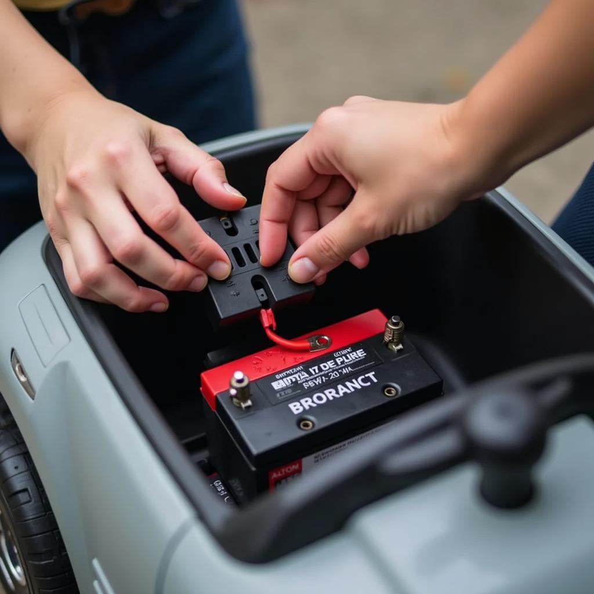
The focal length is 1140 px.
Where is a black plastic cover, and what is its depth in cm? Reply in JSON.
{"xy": [249, 271], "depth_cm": 82.1}
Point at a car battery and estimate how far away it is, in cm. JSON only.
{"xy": [310, 400], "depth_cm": 75.9}
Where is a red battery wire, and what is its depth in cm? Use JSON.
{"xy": [293, 343], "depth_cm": 80.2}
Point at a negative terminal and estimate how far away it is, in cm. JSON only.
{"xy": [240, 390], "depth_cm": 74.4}
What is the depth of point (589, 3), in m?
0.652
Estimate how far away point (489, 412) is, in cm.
59.4
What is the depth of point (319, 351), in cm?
80.5
